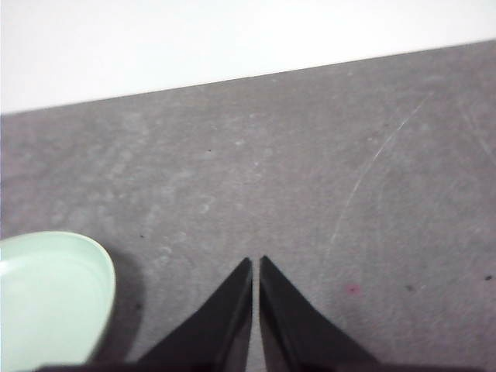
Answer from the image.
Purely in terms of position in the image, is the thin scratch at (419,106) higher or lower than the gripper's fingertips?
higher
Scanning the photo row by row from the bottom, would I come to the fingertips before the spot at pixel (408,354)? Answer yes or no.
no
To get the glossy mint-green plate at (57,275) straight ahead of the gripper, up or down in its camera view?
down
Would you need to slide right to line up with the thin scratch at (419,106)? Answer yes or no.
yes
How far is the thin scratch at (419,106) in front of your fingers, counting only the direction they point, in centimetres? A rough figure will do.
37
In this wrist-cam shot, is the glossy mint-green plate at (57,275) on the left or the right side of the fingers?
left
